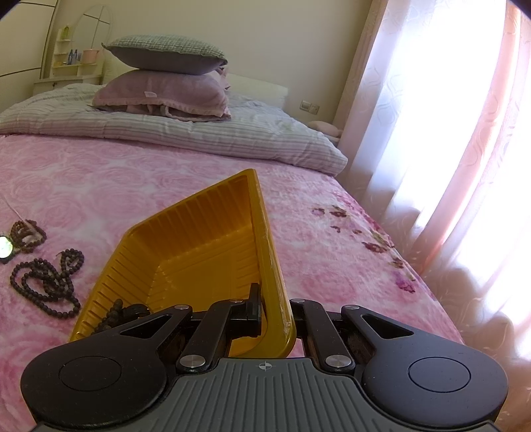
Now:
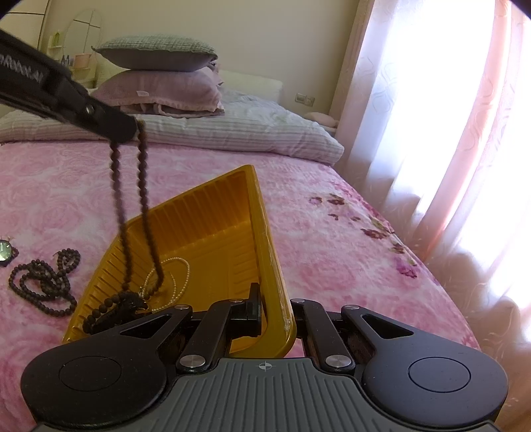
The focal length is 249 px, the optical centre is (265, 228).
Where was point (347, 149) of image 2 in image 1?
[350, 159]
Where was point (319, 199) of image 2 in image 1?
[322, 211]
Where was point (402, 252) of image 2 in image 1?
[401, 266]
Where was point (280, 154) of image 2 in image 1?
[284, 163]
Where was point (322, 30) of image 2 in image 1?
[330, 38]
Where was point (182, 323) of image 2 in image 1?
on the gripper
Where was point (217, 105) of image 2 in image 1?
[224, 111]
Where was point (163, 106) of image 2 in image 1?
[170, 108]
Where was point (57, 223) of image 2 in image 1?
[61, 222]
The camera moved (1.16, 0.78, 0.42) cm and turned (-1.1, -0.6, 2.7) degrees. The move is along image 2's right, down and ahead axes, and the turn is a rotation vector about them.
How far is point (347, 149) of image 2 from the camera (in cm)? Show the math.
Same point in image 1: (350, 159)
Lens distortion: too large to triangulate
Depth by eye ≈ 165.8 cm
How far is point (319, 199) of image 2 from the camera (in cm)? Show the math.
Same point in image 1: (322, 211)
Lens distortion: small
With the camera's turn undone = (322, 211) rotated by (1.1, 0.6, -2.7) degrees = (324, 203)
Shift in x = 324 - 319 = 5 px, too small to triangulate
Depth by eye ≈ 60.7 cm
